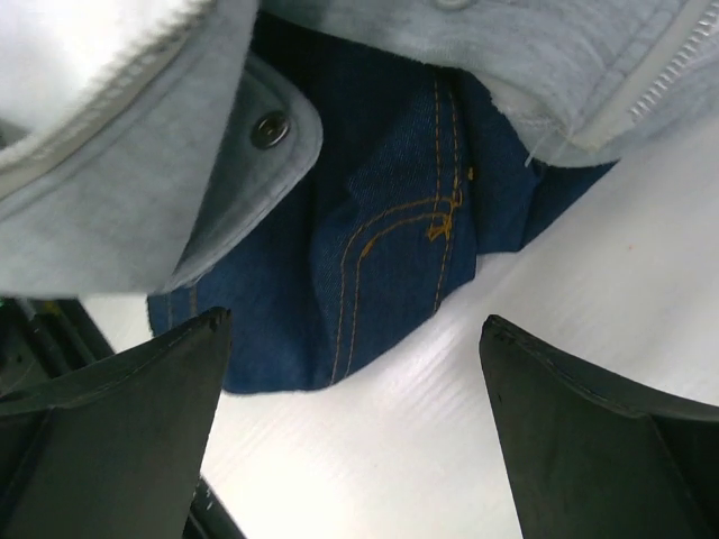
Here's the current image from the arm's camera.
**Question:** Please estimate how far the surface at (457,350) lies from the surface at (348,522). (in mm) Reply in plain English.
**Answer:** The distance from the surface at (457,350) to the surface at (348,522) is 111 mm.

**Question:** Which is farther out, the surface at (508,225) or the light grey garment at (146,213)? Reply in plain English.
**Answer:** Comparing how far the surface at (508,225) and the light grey garment at (146,213) are from the camera, the farther is the surface at (508,225).

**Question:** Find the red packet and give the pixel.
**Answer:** I can't see the red packet here.

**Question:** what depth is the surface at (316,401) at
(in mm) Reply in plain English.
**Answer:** The range from the camera to the surface at (316,401) is 236 mm.

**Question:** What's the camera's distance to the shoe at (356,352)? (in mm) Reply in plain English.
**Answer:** I'd need a view that shows the shoe, and this one doesn't.

